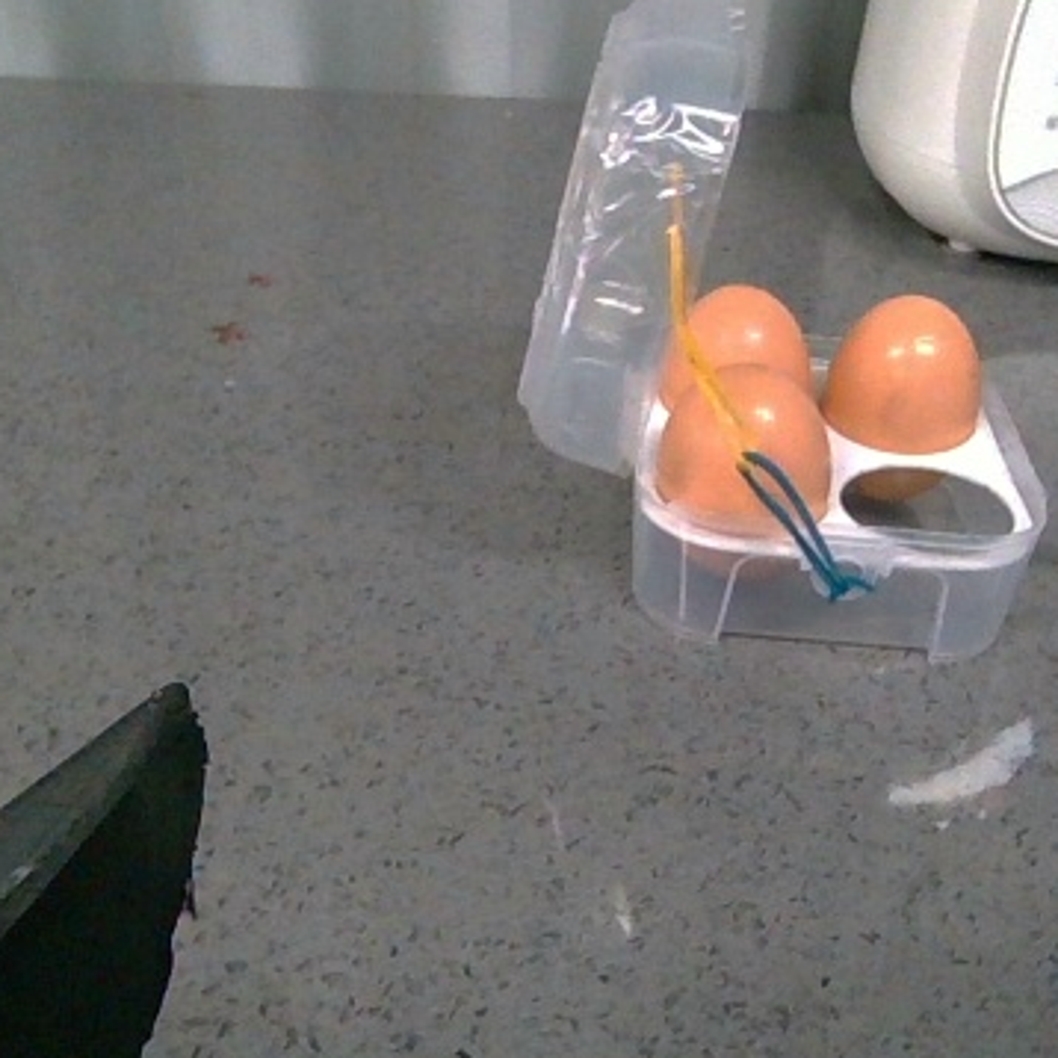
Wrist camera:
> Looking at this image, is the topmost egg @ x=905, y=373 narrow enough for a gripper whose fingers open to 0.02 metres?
No.
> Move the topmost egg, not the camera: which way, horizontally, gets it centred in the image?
Left.
